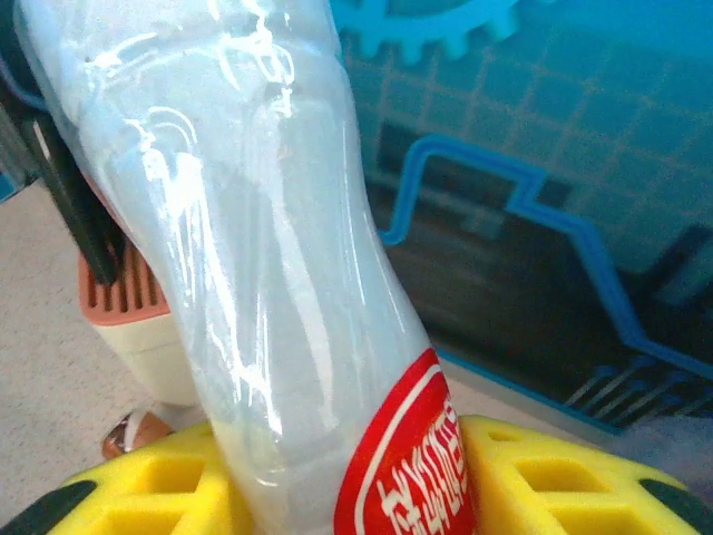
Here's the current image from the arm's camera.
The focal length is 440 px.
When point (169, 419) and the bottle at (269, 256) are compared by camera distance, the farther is point (169, 419).
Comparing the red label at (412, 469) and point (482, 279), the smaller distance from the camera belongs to the red label at (412, 469).
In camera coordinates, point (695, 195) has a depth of 13 inches.
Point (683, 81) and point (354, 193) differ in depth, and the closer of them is point (354, 193).
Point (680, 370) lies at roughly 17 inches from the camera.
